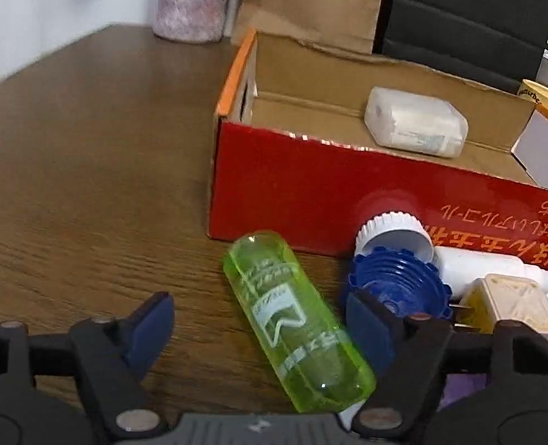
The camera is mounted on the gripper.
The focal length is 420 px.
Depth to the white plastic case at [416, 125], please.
0.343 m
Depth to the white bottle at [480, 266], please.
0.198 m
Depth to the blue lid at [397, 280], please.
0.189 m
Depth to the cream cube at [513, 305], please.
0.172 m
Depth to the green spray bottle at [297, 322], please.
0.153 m
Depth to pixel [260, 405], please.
0.152 m
